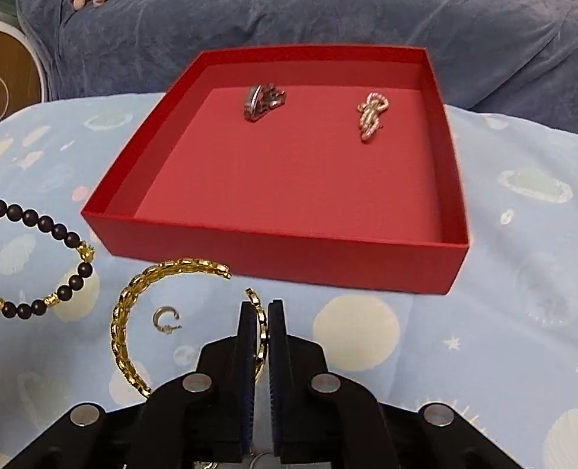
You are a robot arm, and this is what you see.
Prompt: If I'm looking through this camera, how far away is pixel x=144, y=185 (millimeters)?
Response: Around 290 mm

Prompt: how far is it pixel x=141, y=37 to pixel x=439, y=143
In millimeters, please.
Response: Around 882 mm

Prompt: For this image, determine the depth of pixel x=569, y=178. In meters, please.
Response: Around 0.247 m

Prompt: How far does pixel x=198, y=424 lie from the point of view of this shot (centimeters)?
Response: Around 7.0 cm

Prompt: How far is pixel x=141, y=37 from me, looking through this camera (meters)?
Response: Around 0.815 m

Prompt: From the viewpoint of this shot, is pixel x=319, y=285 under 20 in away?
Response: Yes

